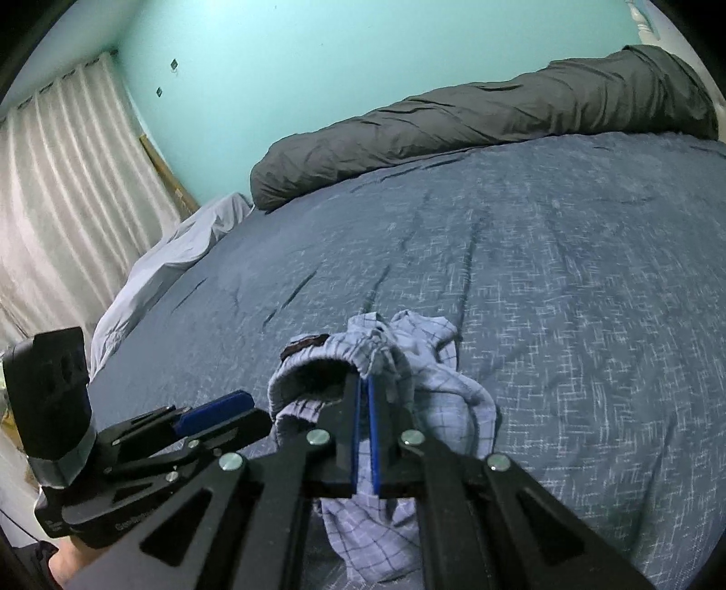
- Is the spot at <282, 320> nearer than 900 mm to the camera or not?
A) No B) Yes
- B
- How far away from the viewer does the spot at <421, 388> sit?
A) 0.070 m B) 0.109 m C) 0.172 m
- C
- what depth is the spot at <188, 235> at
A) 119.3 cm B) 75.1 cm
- A
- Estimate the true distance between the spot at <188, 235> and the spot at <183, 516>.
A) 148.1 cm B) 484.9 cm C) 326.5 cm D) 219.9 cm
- A
